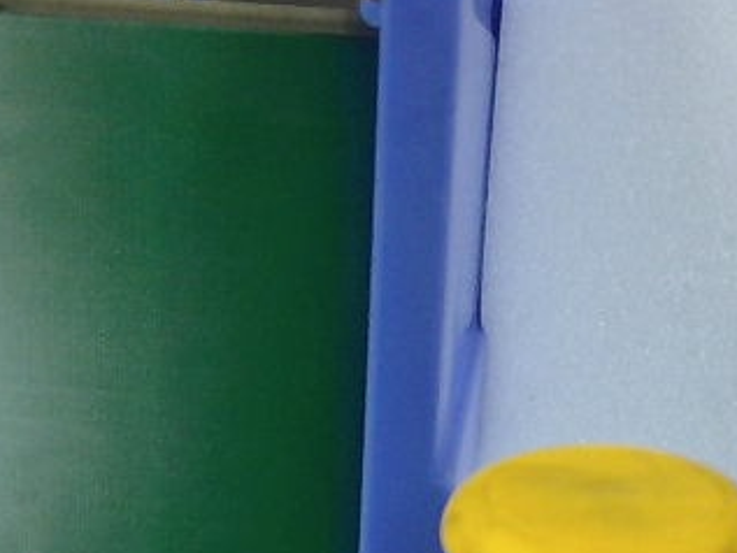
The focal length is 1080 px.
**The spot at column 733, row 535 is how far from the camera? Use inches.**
5.1 inches

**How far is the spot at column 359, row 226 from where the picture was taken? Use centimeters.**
23.9 centimeters

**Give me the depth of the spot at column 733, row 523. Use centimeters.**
13.1 centimeters

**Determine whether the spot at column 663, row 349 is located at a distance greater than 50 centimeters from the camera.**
no

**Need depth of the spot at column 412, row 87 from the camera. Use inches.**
6.5 inches

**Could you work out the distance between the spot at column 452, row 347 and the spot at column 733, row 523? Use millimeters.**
65 millimeters

